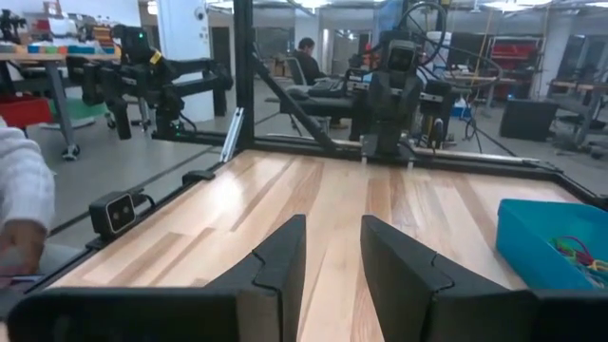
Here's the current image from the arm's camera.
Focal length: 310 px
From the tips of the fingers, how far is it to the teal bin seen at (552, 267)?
32.8 centimeters.
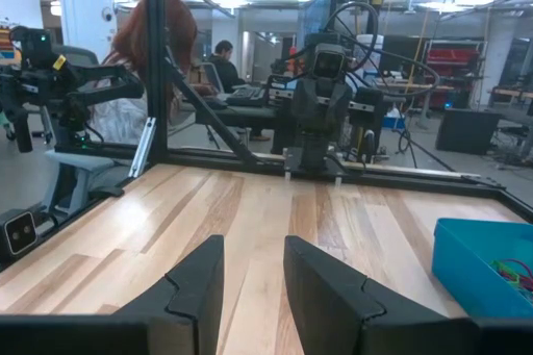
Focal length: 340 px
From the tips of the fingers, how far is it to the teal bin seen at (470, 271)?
35.1 centimeters.
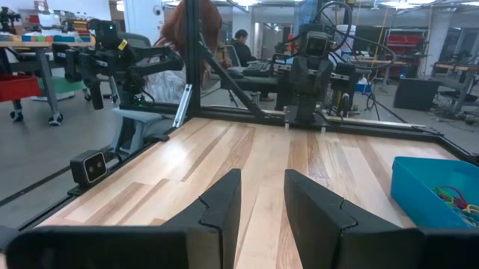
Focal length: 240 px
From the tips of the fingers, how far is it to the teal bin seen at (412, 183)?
35.9 centimeters.
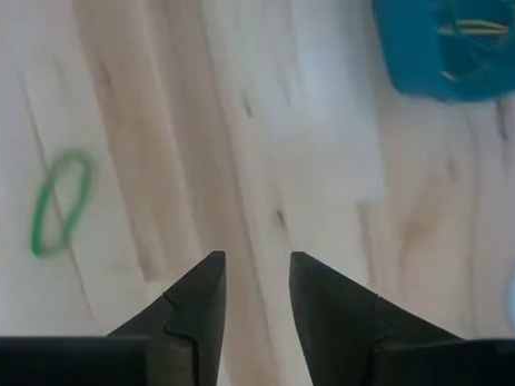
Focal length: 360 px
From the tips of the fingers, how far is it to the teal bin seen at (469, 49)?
21.5 centimeters.
